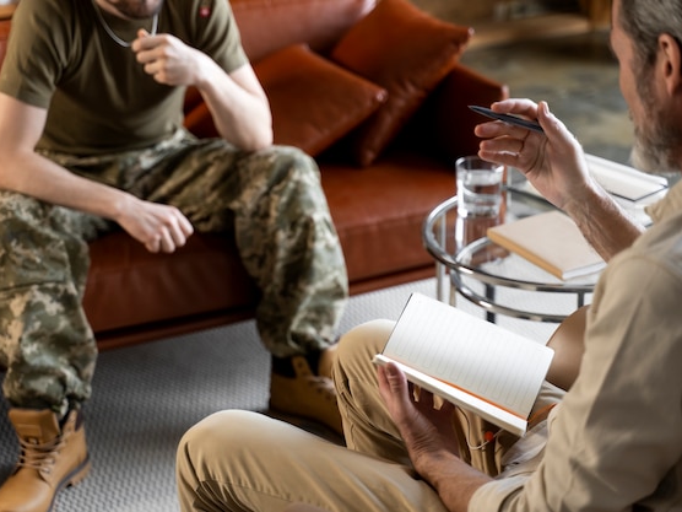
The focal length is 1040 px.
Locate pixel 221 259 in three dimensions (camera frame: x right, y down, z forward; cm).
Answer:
(-26, 1, 223)

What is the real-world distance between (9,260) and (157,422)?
1.65 feet

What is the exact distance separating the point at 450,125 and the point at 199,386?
2.90ft

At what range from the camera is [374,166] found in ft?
8.54

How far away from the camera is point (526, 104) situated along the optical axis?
60.0 inches

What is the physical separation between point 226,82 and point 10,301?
2.11 feet

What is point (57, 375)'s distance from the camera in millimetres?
2035

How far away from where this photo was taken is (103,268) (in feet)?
7.02

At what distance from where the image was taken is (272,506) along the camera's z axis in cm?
129

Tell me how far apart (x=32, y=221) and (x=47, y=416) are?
389 millimetres

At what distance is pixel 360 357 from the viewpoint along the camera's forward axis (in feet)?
5.05

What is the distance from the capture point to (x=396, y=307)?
275cm

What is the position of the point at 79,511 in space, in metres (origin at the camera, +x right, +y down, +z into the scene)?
(-0.51, 0.50, 2.03)

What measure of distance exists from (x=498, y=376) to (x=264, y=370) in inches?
45.1

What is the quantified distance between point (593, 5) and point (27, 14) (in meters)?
3.99

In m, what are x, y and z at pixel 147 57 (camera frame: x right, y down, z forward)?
(-0.39, -0.40, 2.08)

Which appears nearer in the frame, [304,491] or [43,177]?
[304,491]

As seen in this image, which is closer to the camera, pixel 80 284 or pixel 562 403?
pixel 562 403

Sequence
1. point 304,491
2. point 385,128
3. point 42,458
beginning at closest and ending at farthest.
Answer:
point 304,491
point 42,458
point 385,128

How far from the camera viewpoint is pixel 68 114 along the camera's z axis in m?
2.27

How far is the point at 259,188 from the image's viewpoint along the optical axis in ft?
7.26

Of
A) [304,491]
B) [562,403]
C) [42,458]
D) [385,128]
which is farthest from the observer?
[385,128]
